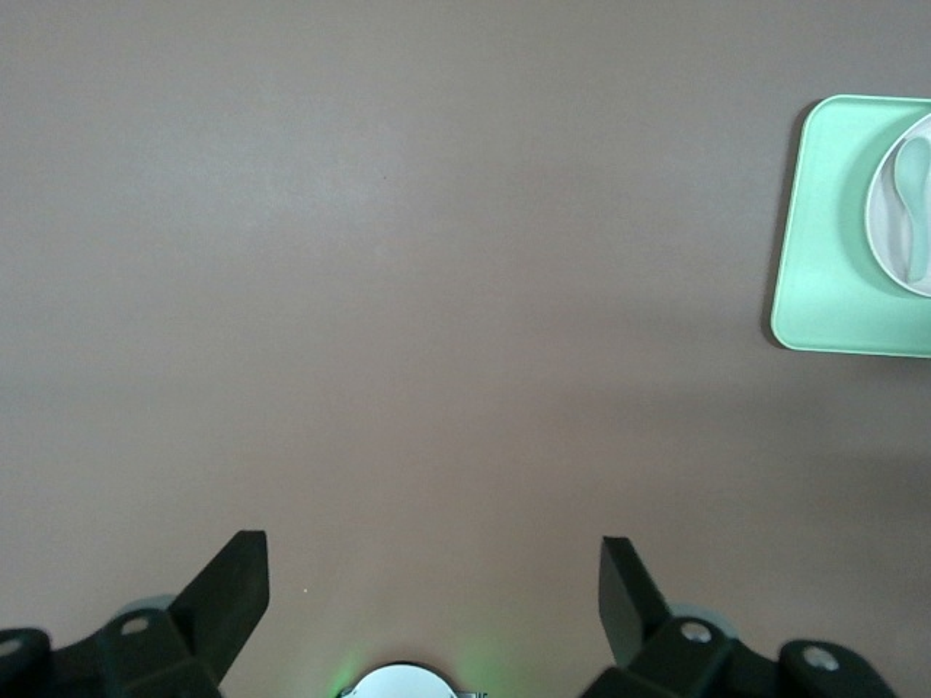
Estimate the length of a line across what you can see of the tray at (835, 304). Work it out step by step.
Actual size: about 26.7 cm
Edges: (850, 352), (864, 96)
Size in pixels = sqrt((864 - 850)^2 + (352 - 96)^2) = 256 px
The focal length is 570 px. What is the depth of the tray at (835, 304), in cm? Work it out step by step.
Distance = focal length * actual size / size in pixels = 570 * 26.7 / 256 = 59.4 cm
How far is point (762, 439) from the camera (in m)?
0.650
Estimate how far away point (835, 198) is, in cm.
58.7
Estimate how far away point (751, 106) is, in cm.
57.7
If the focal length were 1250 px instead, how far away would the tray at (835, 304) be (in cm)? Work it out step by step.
Distance = focal length * actual size / size in pixels = 1250 * 26.7 / 256 = 130.4 cm
